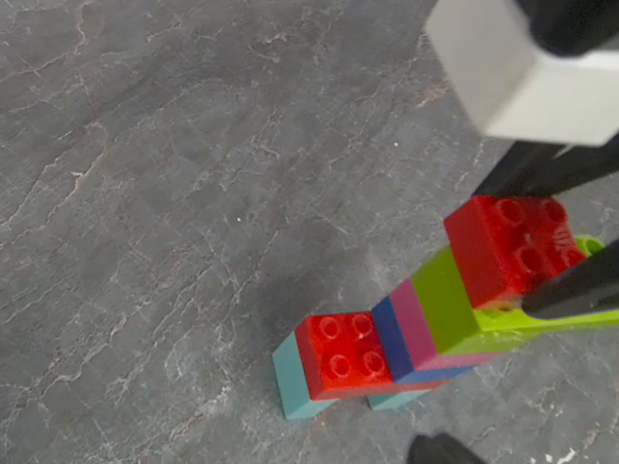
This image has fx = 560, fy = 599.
[request] Could you work out the distance between the giraffe at column 423, row 330 and the red top brick at column 505, row 244? Give it in m. Use a full sentence.
[reply] The segment joining the giraffe at column 423, row 330 and the red top brick at column 505, row 244 has a length of 0.059m.
[request] please estimate depth for point column 227, row 244
Give it in m. Tell me briefly.
[reply] Point column 227, row 244 lies at roughly 0.347m from the camera.
[request] Compute the depth of the red top brick at column 505, row 244 in camera coordinates. Give it in m. Use a full sentence.
[reply] The red top brick at column 505, row 244 is at a depth of 0.212m.
[request] please estimate depth for the giraffe at column 423, row 330
Give it in m. Use a full sentence.
[reply] The distance between the lens and the giraffe at column 423, row 330 is 0.256m.
[request] Estimate the real-world distance between point column 263, row 186 and point column 490, row 222. Give it in m. Use a full sentence.
[reply] As the crow flies, point column 263, row 186 to point column 490, row 222 is 0.187m.
